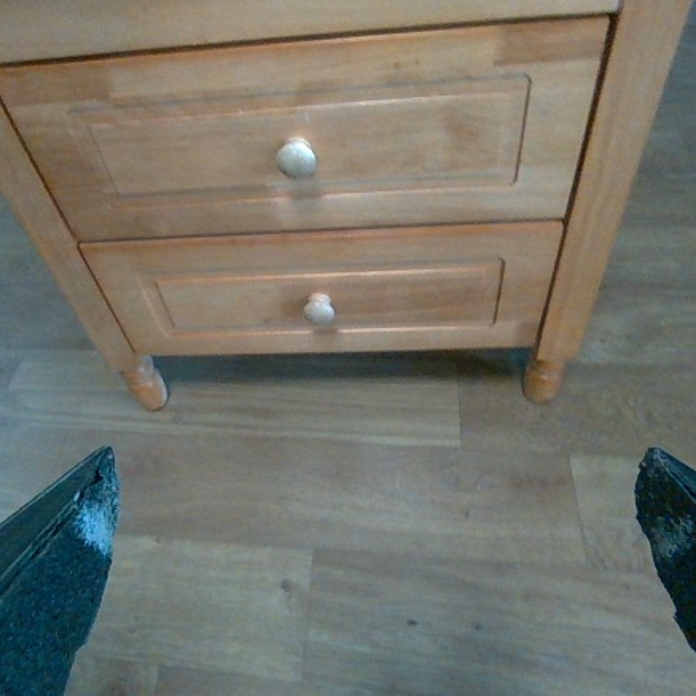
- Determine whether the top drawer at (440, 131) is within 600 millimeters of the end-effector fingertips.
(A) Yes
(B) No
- A
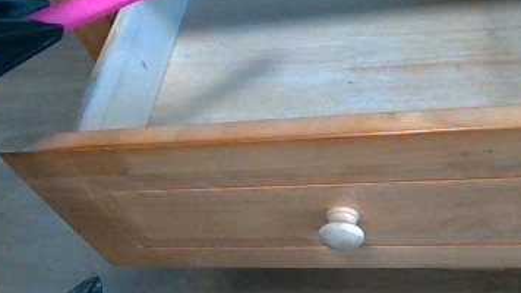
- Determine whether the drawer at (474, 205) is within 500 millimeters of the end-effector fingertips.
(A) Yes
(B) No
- A
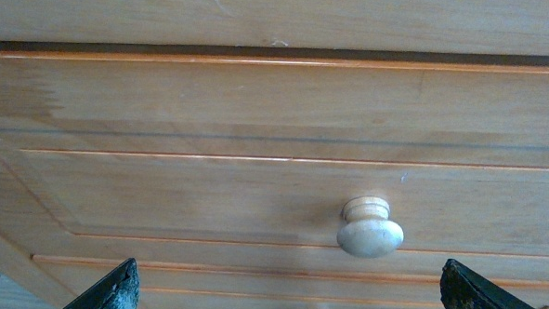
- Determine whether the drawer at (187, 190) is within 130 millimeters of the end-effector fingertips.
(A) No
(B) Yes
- B
